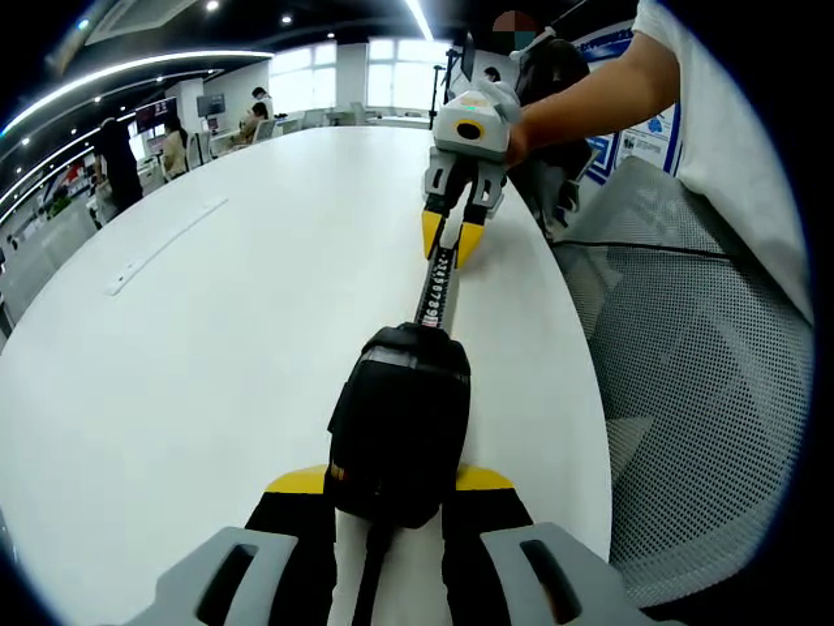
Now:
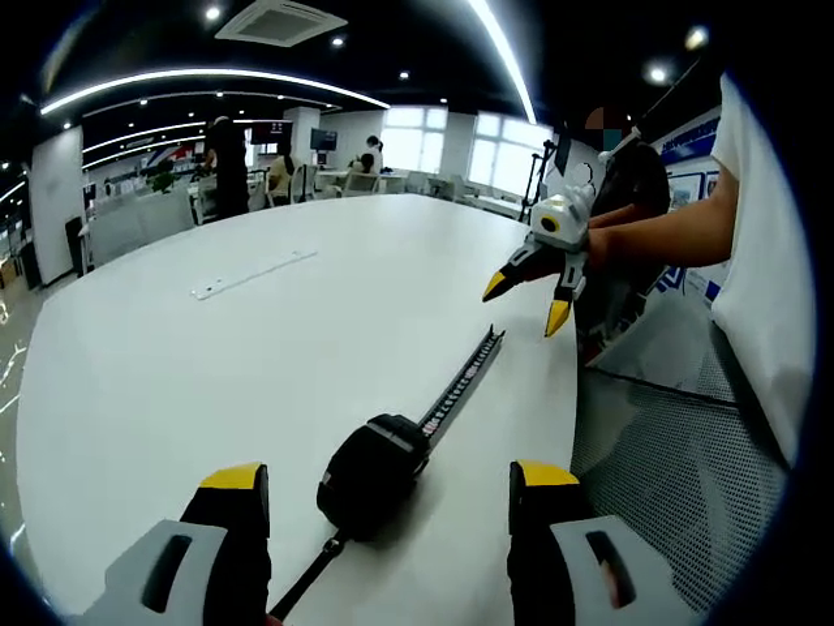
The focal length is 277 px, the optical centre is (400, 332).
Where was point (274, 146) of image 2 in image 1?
[161, 127]
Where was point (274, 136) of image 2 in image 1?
[160, 117]
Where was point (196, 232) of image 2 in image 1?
[98, 234]
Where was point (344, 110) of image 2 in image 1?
[227, 71]
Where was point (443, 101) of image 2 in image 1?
[330, 36]
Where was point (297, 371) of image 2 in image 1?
[236, 322]
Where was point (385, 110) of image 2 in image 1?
[269, 59]
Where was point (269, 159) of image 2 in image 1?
[159, 142]
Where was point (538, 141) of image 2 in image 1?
[439, 54]
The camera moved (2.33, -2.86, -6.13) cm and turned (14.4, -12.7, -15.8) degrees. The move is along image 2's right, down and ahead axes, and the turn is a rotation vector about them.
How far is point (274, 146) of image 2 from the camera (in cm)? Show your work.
Same point in image 1: (161, 127)
Lens distortion: too large to triangulate
Depth ≈ 309.6 cm
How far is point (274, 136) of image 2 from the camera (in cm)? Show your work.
Same point in image 1: (160, 117)
Lens distortion: too large to triangulate
Depth ≈ 290.1 cm
